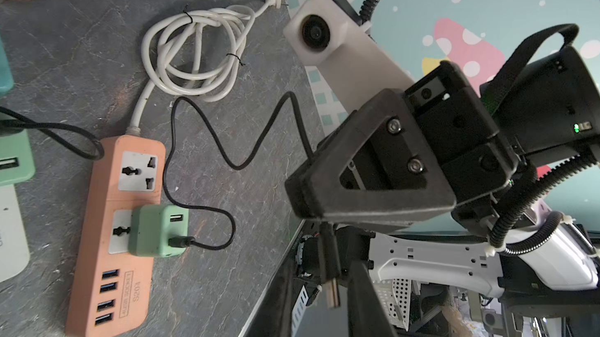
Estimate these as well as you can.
[INFO] the orange power strip at pixel (110, 289) lateral position vs fingertips (m): 0.17 to the left
[INFO] required lateral move for the green adapter at pixel (160, 223): left
[INFO] the green adapter at pixel (160, 223) approach depth from fingertips (m): 0.11
[INFO] jaw tips to the orange power strip at pixel (110, 289) forward along the tool axis (m): 0.09
